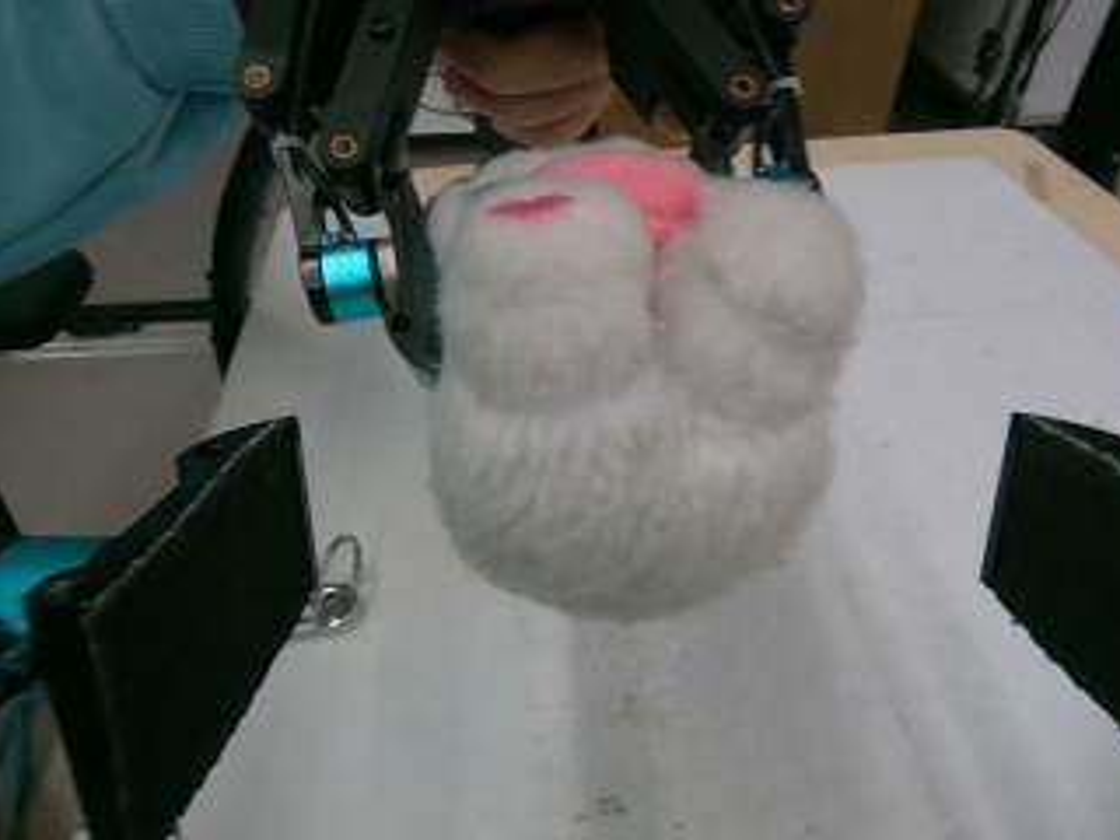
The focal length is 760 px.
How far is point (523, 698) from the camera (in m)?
0.26
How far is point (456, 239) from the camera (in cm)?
7.9
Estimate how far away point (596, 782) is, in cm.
23.7
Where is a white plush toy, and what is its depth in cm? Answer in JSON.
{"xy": [652, 285], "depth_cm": 7.8}
